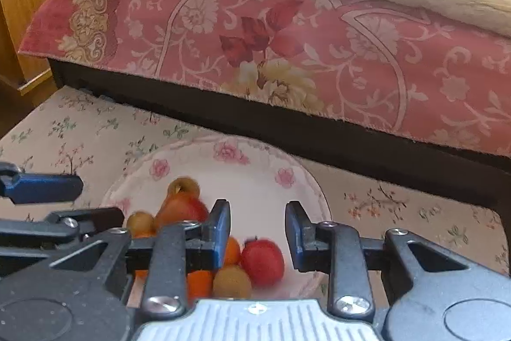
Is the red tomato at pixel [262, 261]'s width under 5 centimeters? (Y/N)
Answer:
Y.
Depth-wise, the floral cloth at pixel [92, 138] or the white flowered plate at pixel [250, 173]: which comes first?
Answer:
Going with the white flowered plate.
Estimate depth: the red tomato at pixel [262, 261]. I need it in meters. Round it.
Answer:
Depth: 0.21 meters.
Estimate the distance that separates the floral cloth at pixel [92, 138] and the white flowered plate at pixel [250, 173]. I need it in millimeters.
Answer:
Just about 193 millimeters.
